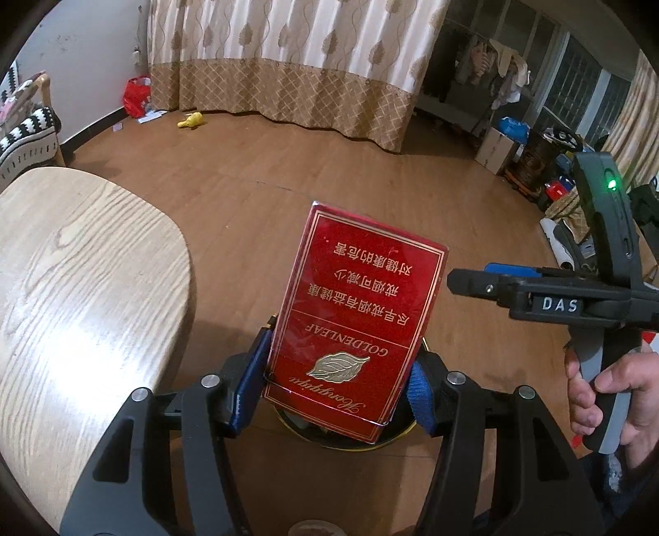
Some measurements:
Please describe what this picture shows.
A black gripper with blue pads holds up an item in a room with a wooden floor, a light wooden table on the left, long patterned curtains at the back, and a hand gripping a device on the right.

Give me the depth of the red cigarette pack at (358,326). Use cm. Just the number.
9.2

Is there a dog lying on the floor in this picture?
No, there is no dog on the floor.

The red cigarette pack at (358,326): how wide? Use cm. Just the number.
5.5

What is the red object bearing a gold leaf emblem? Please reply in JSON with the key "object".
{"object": "cigarette pack"}

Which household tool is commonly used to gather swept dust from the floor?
A dustpan

